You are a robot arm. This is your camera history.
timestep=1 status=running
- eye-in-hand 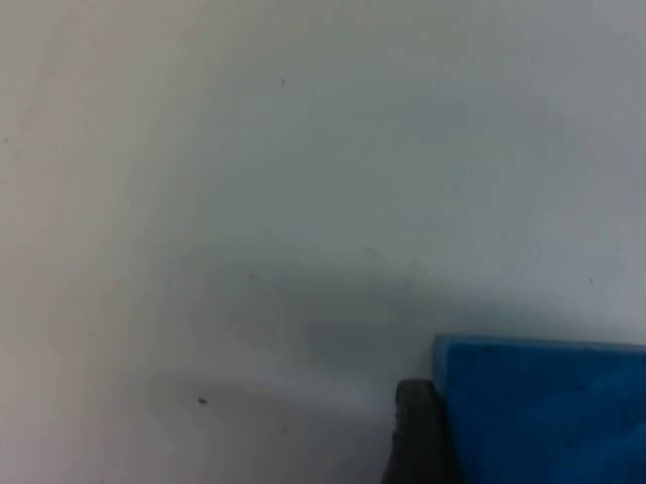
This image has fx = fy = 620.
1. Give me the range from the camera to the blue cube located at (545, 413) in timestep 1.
around 10.1 centimeters
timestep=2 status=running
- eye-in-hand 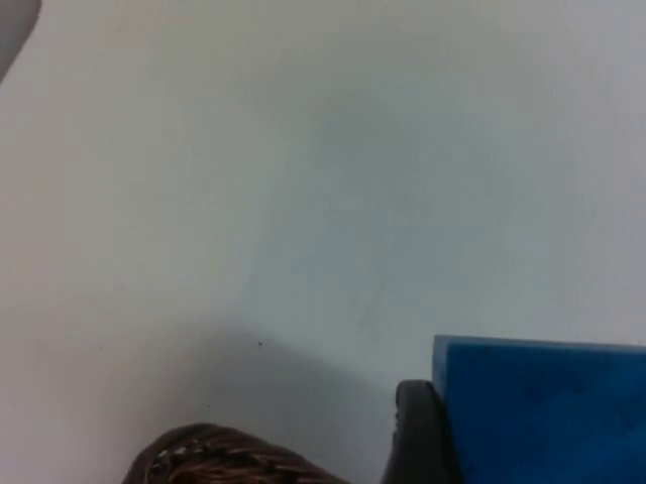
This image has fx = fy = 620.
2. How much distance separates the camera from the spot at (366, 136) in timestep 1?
around 16.2 centimeters
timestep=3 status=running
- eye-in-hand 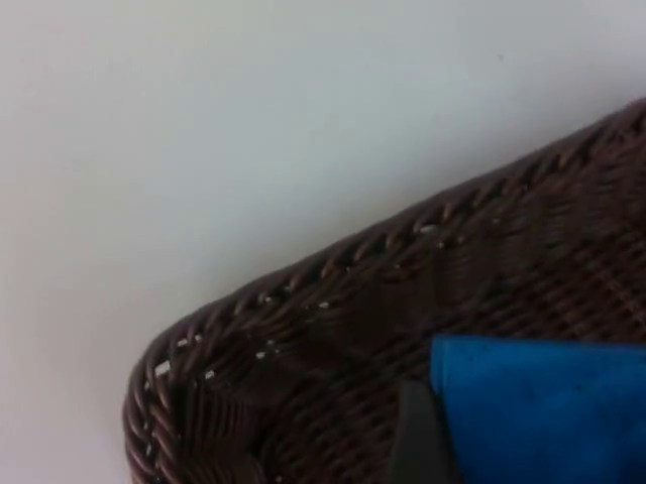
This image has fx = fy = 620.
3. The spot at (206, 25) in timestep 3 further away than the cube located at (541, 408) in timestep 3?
yes
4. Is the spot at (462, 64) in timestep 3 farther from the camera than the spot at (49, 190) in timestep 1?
yes
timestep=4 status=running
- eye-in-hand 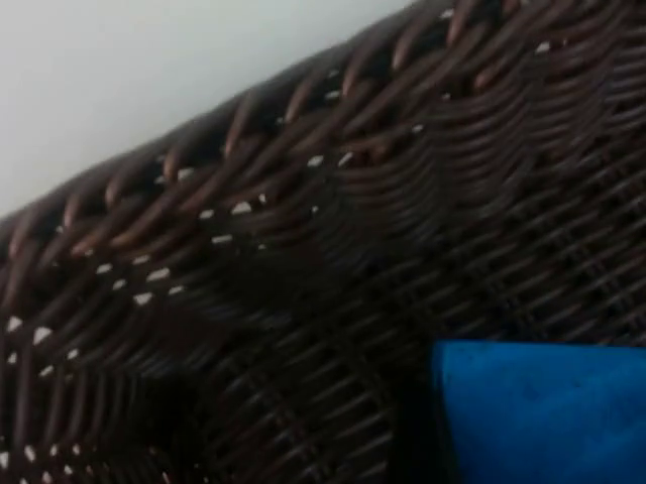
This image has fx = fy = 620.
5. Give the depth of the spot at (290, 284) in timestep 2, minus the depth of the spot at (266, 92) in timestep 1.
17.4 centimeters
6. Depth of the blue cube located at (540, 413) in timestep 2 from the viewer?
around 10.2 centimeters
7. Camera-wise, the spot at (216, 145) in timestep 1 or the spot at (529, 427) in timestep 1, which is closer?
the spot at (529, 427) in timestep 1
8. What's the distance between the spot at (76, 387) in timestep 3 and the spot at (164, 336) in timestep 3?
around 8.4 centimeters
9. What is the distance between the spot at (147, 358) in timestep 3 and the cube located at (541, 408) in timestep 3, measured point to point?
around 13.0 centimeters
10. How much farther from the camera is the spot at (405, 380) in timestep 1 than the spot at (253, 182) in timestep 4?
2.2 centimeters
